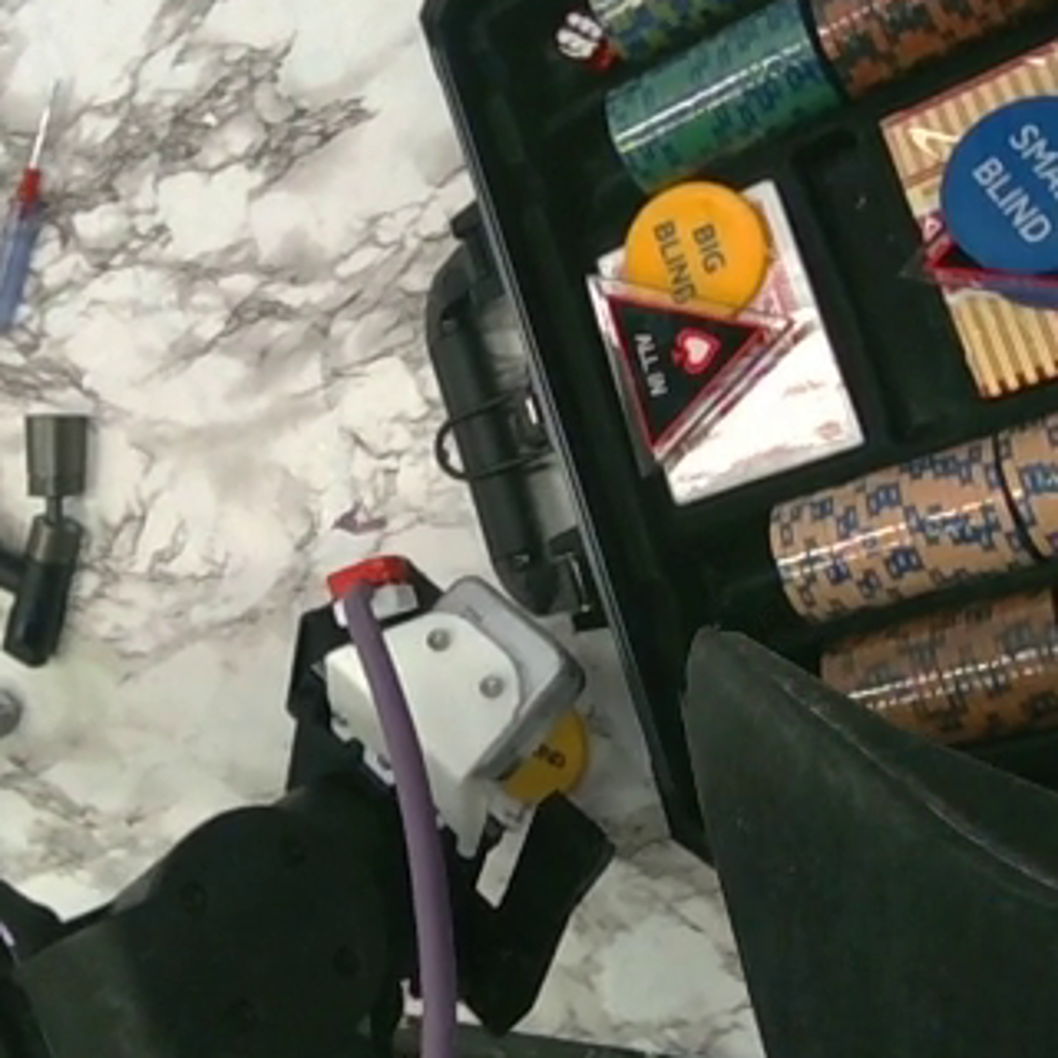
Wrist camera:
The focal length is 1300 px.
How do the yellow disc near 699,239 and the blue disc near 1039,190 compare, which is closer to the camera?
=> the blue disc
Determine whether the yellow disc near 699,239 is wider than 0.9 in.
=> yep
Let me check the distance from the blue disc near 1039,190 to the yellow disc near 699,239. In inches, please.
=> 4.1 in
